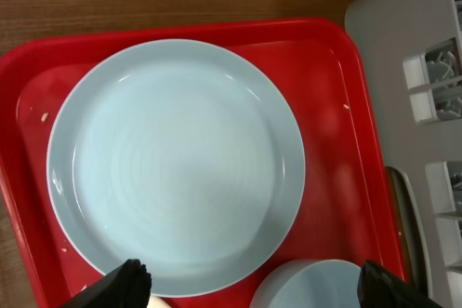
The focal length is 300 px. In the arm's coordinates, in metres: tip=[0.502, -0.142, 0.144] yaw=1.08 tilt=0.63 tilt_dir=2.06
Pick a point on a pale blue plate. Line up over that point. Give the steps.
Pale blue plate: pixel (175, 163)
Spot straight below the gripper: (180, 220)
Error right in the image ≈ -0.005 m
Error up in the image ≈ 0.044 m
Image right, in the arm's axes = (cos(yaw), sin(yaw)) = (cos(1.08), sin(1.08)) = (0.471, 0.882)
Image up, in the arm's axes = (-sin(yaw), cos(yaw)) = (-0.882, 0.471)
Move = error right × image right + error up × image up = -0.005 × (0.471, 0.882) + 0.044 × (-0.882, 0.471) = (-0.041, 0.016) m
Target = tip + move = (0.502, -0.142) + (-0.041, 0.016) = (0.461, -0.126) m
Length of the move = √((-0.041)² + 0.016²) = 0.044 m
Lined up already (within 0.02 m)? 0.044 ≥ 0.02, so no
